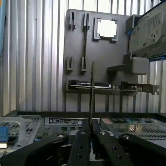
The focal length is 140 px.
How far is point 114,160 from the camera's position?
70mm

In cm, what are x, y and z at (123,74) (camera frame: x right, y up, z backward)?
(11.0, 2.2, -37.5)

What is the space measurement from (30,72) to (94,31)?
0.193 metres

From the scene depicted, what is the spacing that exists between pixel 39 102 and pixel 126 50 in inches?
10.63

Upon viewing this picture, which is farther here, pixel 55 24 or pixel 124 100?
pixel 124 100

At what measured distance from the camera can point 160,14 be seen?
0.259m

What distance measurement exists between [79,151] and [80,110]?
0.951 ft

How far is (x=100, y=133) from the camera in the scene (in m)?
0.112

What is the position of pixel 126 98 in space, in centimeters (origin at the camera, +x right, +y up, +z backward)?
(12.3, -4.3, -38.8)

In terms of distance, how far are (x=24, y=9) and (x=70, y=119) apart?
304 mm

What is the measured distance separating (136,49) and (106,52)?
0.074 meters

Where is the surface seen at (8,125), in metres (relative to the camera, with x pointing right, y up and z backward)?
(-0.152, -0.087, -0.270)

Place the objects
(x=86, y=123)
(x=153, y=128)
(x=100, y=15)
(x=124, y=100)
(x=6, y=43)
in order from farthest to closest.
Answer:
(x=124, y=100)
(x=100, y=15)
(x=6, y=43)
(x=153, y=128)
(x=86, y=123)

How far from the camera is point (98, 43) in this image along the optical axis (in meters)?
0.361

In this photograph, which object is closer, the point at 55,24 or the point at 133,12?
the point at 55,24

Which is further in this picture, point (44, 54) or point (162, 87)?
point (162, 87)

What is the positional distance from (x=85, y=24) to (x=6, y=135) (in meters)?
0.288

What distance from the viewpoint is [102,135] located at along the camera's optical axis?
0.106 metres

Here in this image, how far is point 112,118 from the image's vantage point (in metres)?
0.360

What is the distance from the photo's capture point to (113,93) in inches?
14.90

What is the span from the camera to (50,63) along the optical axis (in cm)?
35.2

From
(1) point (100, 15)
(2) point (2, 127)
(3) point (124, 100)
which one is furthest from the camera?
(3) point (124, 100)

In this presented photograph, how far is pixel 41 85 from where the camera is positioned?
350 mm
